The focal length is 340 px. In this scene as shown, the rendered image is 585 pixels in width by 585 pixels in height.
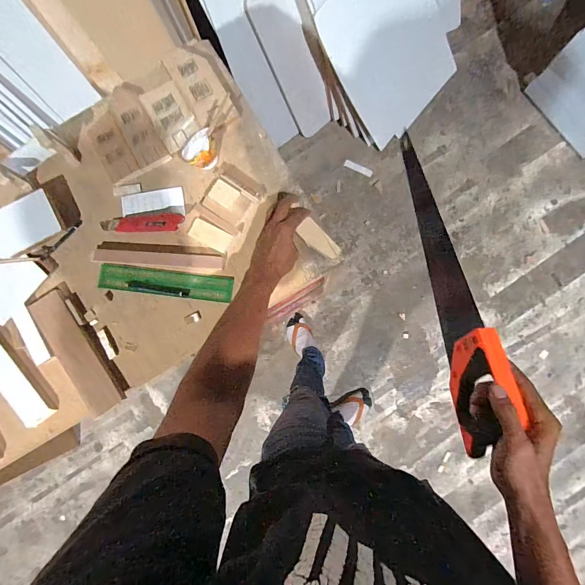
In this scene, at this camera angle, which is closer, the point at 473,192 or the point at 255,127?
the point at 255,127

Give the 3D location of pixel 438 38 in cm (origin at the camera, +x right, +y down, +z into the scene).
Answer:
(57.5, -100.3, 132.6)

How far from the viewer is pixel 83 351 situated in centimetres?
60.1

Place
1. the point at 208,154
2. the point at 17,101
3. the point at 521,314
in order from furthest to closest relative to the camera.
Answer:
the point at 521,314 → the point at 17,101 → the point at 208,154

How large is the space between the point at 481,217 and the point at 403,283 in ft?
1.36

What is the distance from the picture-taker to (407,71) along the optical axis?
132.4cm

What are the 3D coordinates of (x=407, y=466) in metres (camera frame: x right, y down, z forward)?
(0.454, 0.685, 1.324)

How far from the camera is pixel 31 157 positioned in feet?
2.05

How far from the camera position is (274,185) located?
636 mm

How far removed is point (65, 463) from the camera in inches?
53.01

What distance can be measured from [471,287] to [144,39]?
145.7 centimetres

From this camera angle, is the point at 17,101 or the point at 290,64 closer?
the point at 17,101

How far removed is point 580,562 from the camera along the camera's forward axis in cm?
123.9

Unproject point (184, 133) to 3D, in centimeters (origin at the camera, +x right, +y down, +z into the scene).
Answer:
(-20.3, -29.8, 63.0)

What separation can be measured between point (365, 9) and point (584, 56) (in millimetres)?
711

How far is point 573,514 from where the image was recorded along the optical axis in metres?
1.26

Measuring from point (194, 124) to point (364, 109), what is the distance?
2.907 feet

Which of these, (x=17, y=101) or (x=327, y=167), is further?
(x=327, y=167)

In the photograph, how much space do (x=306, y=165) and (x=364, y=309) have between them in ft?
2.14

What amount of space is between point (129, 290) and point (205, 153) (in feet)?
0.95

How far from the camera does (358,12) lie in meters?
1.10

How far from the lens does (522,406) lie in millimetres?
373

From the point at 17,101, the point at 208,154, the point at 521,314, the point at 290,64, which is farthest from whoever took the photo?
the point at 521,314
